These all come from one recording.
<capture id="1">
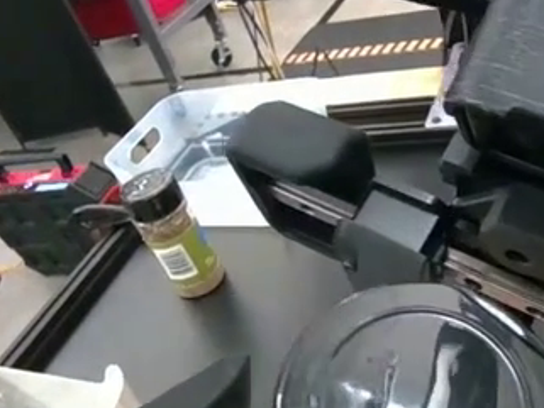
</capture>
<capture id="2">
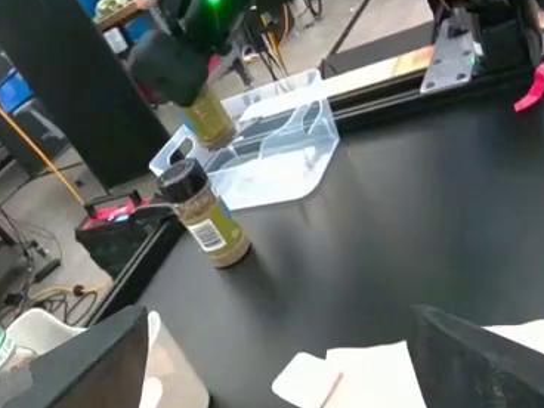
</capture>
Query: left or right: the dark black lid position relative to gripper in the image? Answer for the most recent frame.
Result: left
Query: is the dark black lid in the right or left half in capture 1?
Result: right
